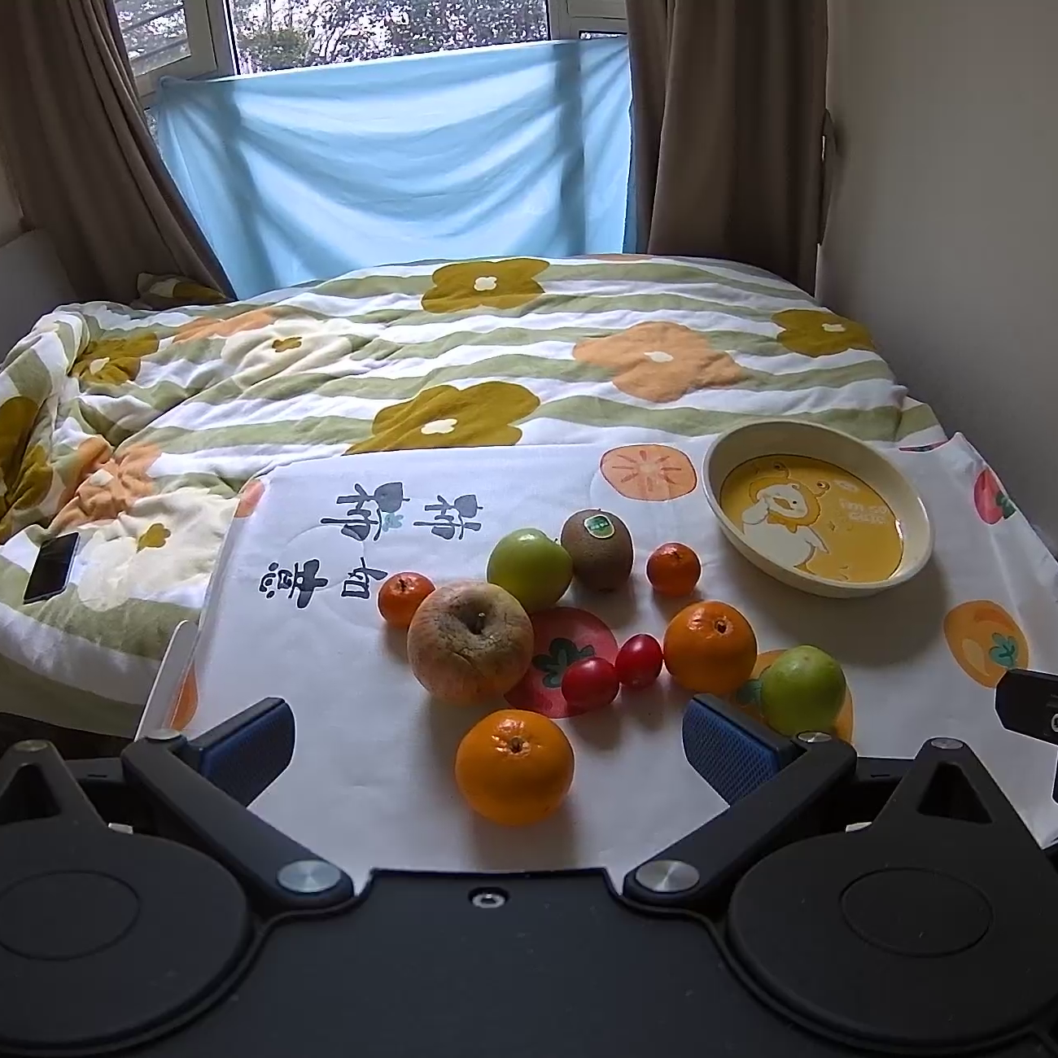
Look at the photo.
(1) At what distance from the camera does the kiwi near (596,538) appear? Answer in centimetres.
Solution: I'd say 39.6 cm.
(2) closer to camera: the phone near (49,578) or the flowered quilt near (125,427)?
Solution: That would be the phone.
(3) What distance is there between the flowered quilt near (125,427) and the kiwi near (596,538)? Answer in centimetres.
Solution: Around 98.5 cm, point to point.
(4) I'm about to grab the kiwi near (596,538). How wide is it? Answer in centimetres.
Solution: It measures about 4.3 cm.
